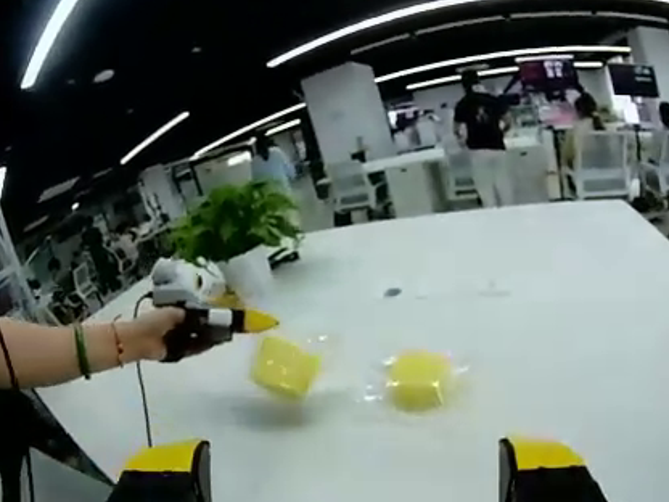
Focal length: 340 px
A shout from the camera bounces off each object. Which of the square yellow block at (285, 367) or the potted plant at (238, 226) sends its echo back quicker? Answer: the square yellow block
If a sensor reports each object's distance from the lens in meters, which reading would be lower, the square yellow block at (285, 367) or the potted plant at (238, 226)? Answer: the square yellow block
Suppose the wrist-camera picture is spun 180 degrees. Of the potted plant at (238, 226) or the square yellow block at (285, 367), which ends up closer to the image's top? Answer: the square yellow block
